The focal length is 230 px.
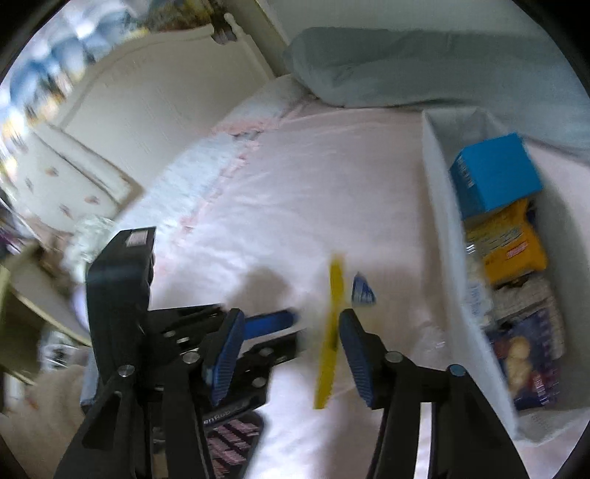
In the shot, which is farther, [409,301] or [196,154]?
[196,154]

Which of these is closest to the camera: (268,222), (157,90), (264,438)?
(264,438)

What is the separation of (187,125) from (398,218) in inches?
35.34

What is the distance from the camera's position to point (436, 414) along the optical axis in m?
0.05

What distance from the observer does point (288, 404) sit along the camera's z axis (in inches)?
7.72

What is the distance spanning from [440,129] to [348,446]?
1.187 ft

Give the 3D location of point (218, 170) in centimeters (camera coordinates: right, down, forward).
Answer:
(-20.3, -24.7, 58.2)

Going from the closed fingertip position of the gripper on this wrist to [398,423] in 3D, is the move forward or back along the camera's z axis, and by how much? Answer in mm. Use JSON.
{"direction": "back", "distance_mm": 83}

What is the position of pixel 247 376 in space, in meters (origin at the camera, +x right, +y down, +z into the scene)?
(-0.024, 0.066, 0.110)

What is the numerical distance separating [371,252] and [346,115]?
475mm

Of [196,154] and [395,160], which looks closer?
[395,160]

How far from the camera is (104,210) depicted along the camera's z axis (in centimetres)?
55.2

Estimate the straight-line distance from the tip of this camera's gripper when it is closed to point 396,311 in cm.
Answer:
13.3

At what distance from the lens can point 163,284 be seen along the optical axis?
0.45 meters

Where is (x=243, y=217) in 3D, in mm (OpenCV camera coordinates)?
(-94, -79, 438)

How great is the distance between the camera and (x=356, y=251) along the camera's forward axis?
0.27m

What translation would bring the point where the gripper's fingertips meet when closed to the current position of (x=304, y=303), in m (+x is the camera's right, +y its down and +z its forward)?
(0.016, 0.019, 0.134)

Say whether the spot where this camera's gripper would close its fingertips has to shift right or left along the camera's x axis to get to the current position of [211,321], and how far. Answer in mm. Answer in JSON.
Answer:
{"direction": "left", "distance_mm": 60}

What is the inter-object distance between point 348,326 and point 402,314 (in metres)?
0.13

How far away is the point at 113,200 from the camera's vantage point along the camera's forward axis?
0.58 meters

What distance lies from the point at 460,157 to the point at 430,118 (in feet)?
0.35

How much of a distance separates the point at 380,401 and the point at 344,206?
29.6 cm

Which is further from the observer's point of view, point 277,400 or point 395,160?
point 395,160

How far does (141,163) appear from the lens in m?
0.66

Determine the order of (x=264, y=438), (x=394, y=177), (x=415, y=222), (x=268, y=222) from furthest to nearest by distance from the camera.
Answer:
(x=268, y=222) → (x=394, y=177) → (x=415, y=222) → (x=264, y=438)

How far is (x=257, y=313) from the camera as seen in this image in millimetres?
287

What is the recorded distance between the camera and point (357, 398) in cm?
17.2
